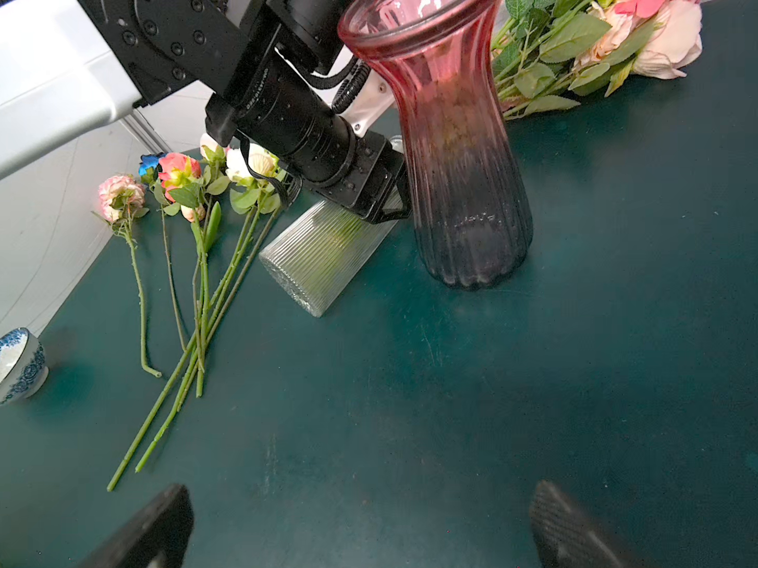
The lateral correction needed for the vase near (423, 42) is to the right.
Projected onto the approach axis, the distance from the fingertips to the vase near (423, 42) comes to 15.8cm.
